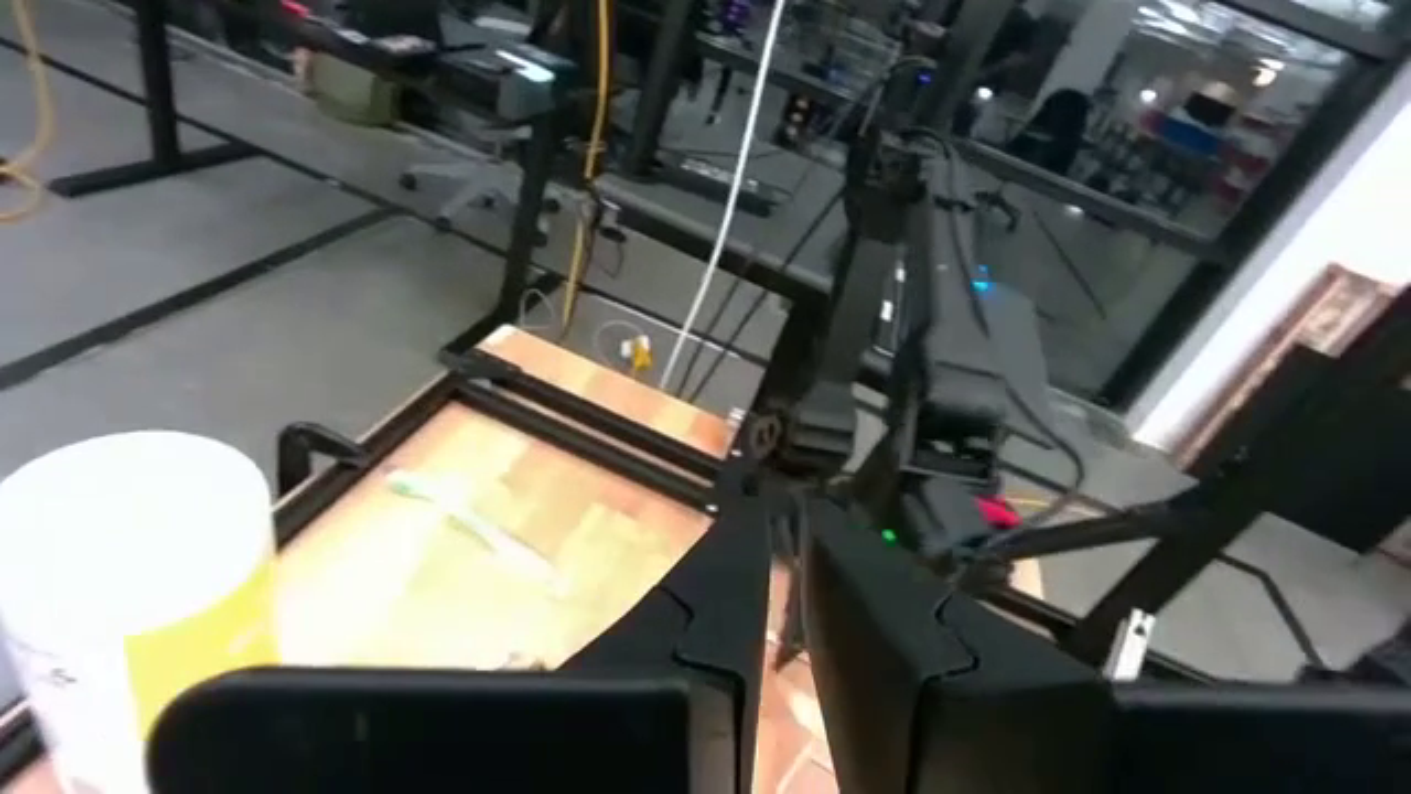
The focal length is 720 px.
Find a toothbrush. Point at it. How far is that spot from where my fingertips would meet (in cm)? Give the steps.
Where the fingertips would meet: at (778, 529), depth ~ 11.0 cm
Toothbrush: at (413, 486), depth ~ 66.7 cm
Forward = object depth - fingertip depth = 66.7 - 11.0 = 55.7 cm
Right of the fingertips ~ -29.0 cm
Down from the fingertips ~ 5.8 cm
Total distance = sqrt(forward**2 + right**2 + down**2) = sqrt(55.7**2 + (-29.0)**2 + 5.8**2) = 63.1 cm
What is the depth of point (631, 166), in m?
1.094
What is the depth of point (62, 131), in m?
2.606
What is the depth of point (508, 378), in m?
0.820
